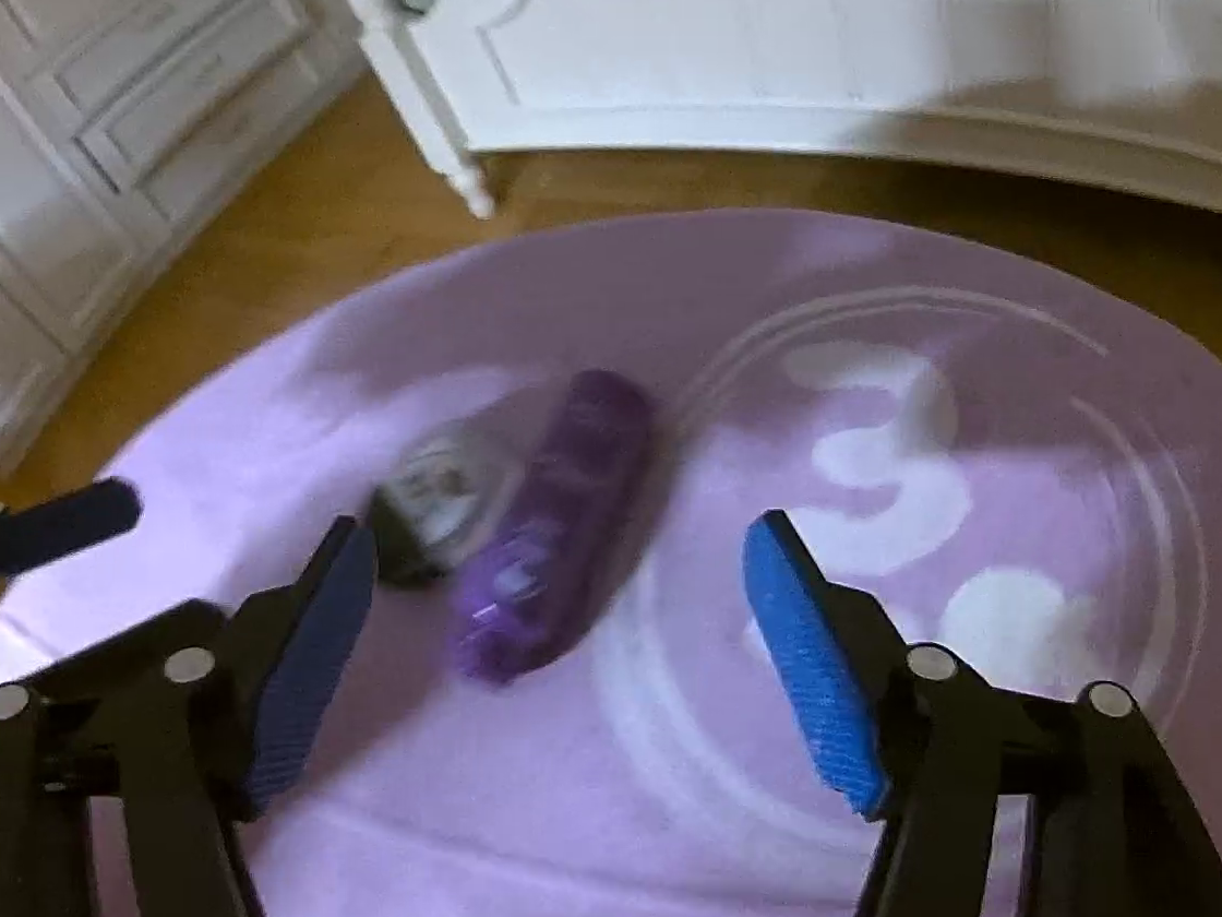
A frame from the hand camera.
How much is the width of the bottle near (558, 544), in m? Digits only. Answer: 0.032
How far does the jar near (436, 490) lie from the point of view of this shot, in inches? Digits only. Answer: 7.3
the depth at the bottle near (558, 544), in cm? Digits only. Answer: 15.9
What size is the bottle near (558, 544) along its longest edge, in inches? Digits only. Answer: 3.5
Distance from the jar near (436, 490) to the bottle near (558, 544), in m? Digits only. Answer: 0.044
